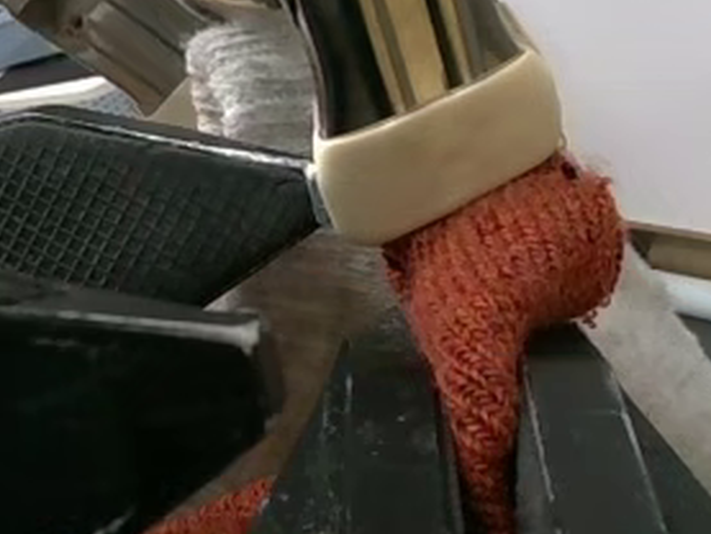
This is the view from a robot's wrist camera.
Can you tell me whether the spot at pixel [553, 447] or the spot at pixel [44, 129] is closer to the camera? Tell me briefly. the spot at pixel [553, 447]
Check whether the distance from the camera to the spot at pixel [373, 96] exceeds 4cm. Answer yes or no. yes
Distance of the spot at pixel [44, 129] relative to the spot at pixel [432, 360]? I need it in centimetres. Tell me briefly. The distance is about 4.4cm.
Looking at this photo, what's the depth of the spot at pixel [419, 255]? I need it in centimetres. Tell me briefly. 8.5cm or so.
Tell me how far into the scene the spot at pixel [337, 106] sits, measured from the camera. I need it in centimetres. Tell me briefly. Close to 8.6cm.
